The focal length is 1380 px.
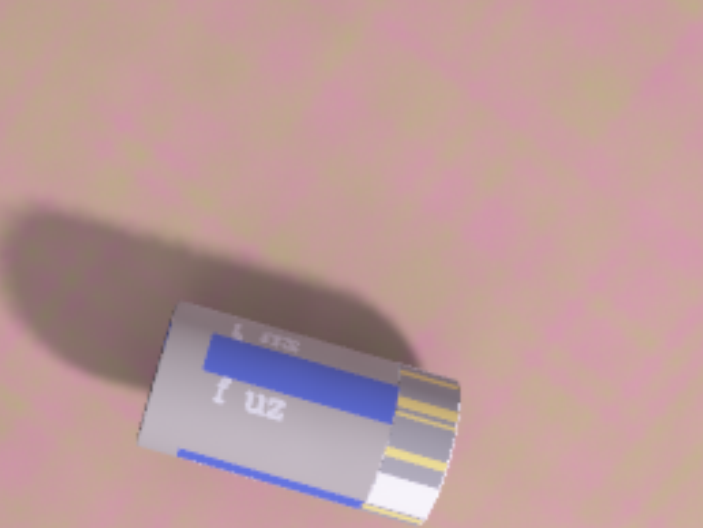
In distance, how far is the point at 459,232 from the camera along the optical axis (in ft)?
0.801

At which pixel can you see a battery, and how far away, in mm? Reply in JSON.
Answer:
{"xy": [301, 415], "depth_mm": 224}

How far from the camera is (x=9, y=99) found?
0.773 feet

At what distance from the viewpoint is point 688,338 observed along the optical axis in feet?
0.820

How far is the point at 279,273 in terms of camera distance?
9.63 inches

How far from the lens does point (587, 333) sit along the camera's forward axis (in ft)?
0.817

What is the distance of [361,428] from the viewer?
22.5 centimetres

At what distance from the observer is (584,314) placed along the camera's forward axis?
0.814 ft
